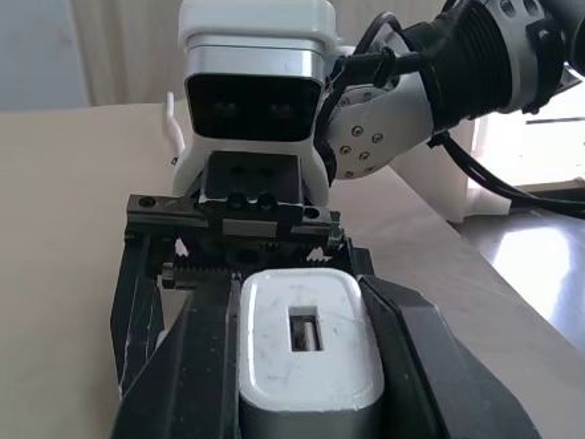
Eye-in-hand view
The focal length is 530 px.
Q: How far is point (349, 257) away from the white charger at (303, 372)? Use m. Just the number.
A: 0.113
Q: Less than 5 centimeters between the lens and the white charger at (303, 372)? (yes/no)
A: no
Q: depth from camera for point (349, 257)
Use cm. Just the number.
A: 18.8
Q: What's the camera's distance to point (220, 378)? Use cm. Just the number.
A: 6.7
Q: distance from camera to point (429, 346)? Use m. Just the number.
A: 0.074
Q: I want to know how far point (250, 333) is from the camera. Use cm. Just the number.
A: 8.3
